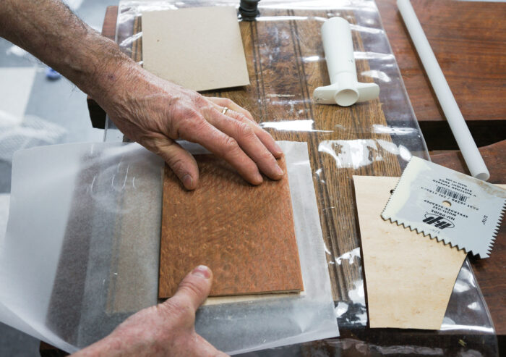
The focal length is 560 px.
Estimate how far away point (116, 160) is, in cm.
61.4
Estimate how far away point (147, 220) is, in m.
0.57
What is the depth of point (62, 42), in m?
0.59
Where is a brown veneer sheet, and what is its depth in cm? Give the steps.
Pixel: (229, 232)
Edges: (163, 205), (298, 260)
Apparent size = sqrt((298 - 163)^2 + (260 - 205)^2) = 146 px
Physical size: about 14.5 cm
Depth = focal length * physical size / apparent size = 560 * 14.5 / 146 = 55.6 cm
